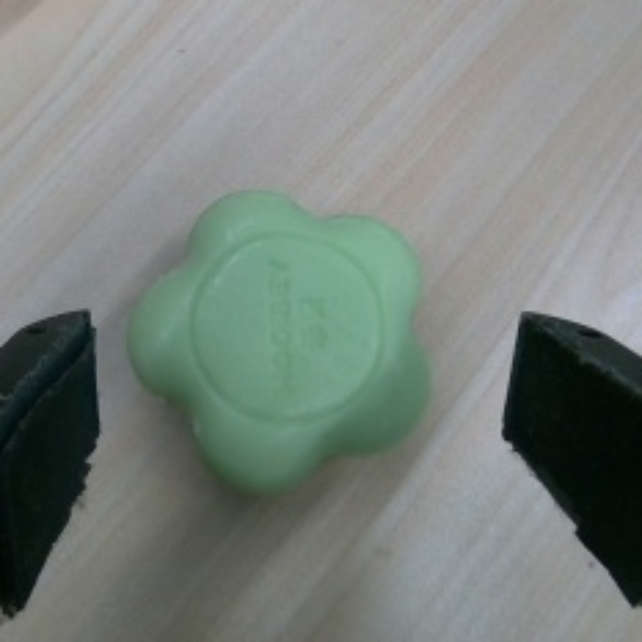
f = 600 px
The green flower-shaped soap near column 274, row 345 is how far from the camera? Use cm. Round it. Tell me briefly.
Estimated at 12 centimetres.
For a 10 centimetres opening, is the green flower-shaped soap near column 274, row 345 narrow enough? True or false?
true
